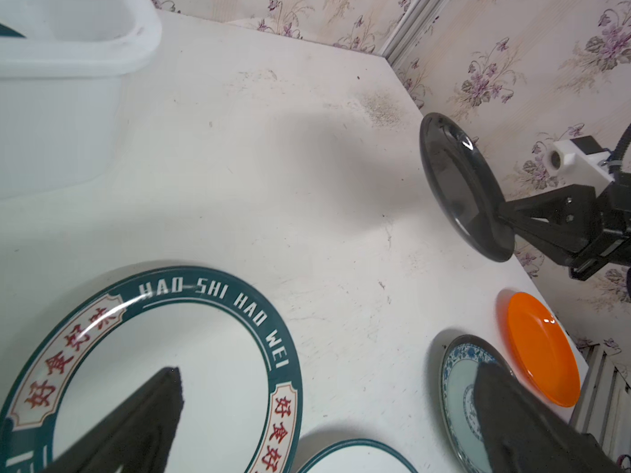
How far must the end effector move forward until its tips are level with the plastic bin near (x=11, y=103)? Reply in plain English.
98 millimeters or so.
How far must the end effector move forward until its tips are level with the lettered plate near (x=188, y=319)? Reply in plain English.
116 millimeters or so.
Relative to my fingertips, how far to the side is the lettered plate near (x=188, y=319)? Reply in plain English.
113 millimeters left or so.
To get my fingers lined up with the plastic bin near (x=11, y=103), which way and how far do I move sideways? Reply in plain English.
Should be 163 millimeters left.
Does pointing the jaws straight at the plastic bin near (x=11, y=103) require an upward or a downward shift in the gripper camera image? Reply in plain English.
Needs to go up.
